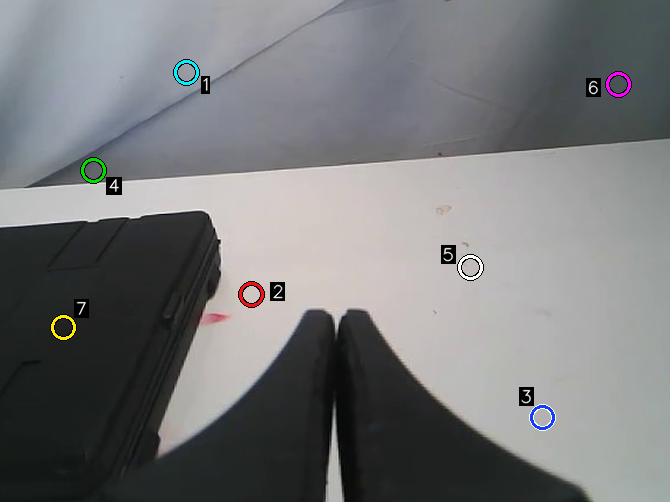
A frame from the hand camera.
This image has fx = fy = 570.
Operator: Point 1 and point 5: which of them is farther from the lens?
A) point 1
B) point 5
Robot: A) point 1
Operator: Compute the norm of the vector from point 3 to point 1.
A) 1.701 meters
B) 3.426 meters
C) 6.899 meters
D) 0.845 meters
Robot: D) 0.845 meters
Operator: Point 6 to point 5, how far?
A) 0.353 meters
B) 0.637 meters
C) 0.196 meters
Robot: B) 0.637 meters
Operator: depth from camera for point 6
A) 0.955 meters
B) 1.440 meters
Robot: A) 0.955 meters
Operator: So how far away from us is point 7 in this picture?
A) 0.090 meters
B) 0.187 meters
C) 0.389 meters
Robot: C) 0.389 meters
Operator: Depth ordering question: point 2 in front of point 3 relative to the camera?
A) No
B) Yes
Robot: A) No
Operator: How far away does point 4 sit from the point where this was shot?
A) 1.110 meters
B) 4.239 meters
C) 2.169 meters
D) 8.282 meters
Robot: A) 1.110 meters
